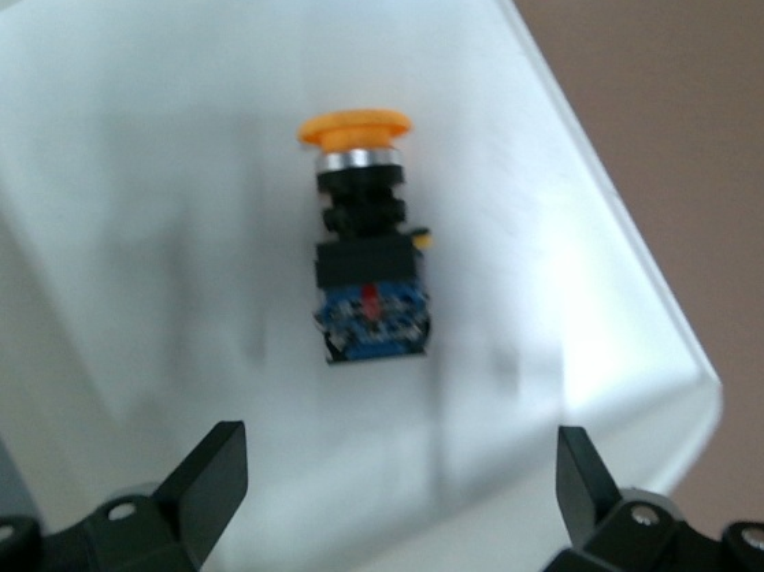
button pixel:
(363, 244)
